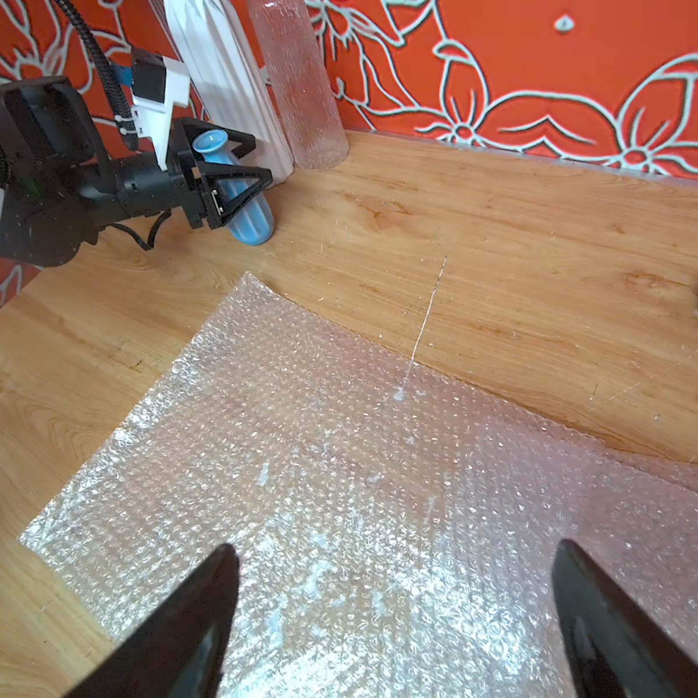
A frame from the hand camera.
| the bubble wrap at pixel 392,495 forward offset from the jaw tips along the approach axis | 176 millimeters |
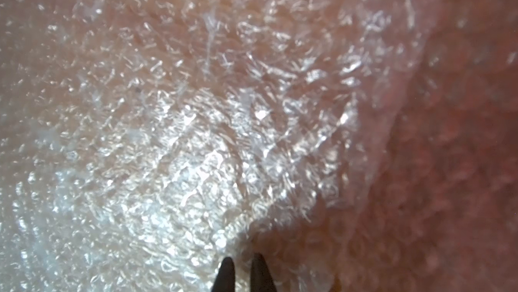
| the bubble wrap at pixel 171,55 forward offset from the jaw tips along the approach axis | 34 millimeters |
